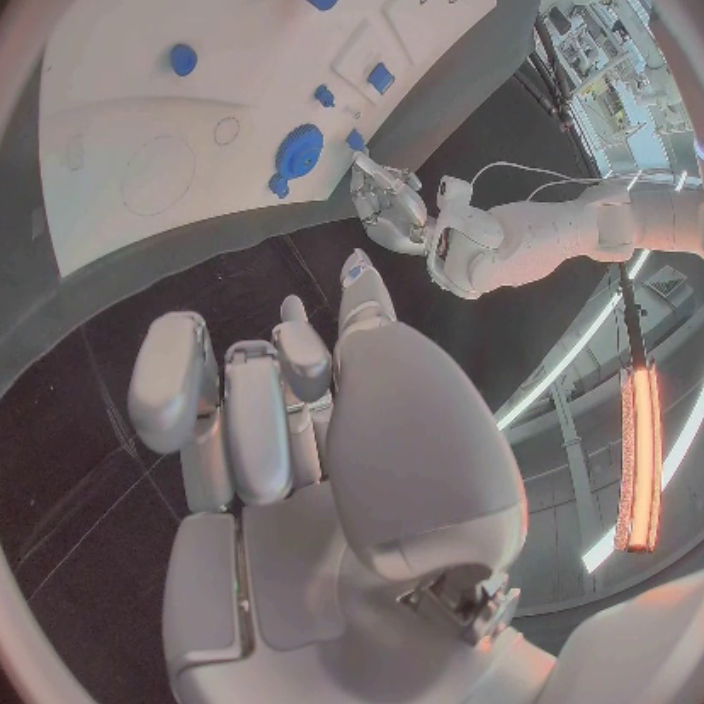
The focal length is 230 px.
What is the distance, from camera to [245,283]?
80.6 cm

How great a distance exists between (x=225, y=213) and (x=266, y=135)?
3.49 inches

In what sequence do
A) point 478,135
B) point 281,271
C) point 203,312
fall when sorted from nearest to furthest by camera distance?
point 478,135 < point 203,312 < point 281,271

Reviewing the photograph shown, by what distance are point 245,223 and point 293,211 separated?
0.099 meters

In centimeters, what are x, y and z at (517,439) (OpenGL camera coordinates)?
(198.0, -86.6, -224.4)

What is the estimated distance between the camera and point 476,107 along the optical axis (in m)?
0.441

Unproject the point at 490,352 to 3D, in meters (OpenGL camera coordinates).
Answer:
(0.715, -0.008, -1.053)

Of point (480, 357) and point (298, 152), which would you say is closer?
point (298, 152)

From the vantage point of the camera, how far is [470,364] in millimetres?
1088

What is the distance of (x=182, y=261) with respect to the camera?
0.222 m

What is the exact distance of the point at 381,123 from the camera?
0.943 ft

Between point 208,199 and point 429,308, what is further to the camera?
point 429,308

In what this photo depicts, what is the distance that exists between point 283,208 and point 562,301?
1.368m

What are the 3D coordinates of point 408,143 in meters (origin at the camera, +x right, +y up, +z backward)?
(0.125, 0.373, -0.418)

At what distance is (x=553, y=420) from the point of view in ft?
6.611

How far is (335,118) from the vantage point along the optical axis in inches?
8.53

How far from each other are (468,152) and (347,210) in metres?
0.434

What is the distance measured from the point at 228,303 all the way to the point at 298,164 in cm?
65.7

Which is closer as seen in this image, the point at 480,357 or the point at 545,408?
the point at 480,357

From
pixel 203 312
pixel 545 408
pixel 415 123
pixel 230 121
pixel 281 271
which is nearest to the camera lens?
pixel 230 121

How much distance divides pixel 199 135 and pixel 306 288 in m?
0.864

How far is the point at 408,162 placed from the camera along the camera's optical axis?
1.727 feet

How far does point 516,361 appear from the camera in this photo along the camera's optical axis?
1.040m
